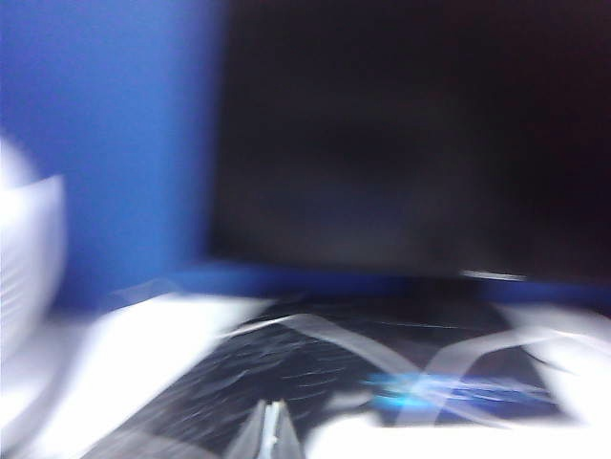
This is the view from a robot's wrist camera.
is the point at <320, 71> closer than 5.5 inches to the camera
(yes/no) no
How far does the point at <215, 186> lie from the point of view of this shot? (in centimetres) 37.8 centimetres
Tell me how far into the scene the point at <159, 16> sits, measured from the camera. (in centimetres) 39.8 centimetres
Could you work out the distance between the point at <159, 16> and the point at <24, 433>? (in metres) 0.396 metres
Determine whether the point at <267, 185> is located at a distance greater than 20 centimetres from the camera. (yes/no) yes
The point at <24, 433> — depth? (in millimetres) 388 millimetres
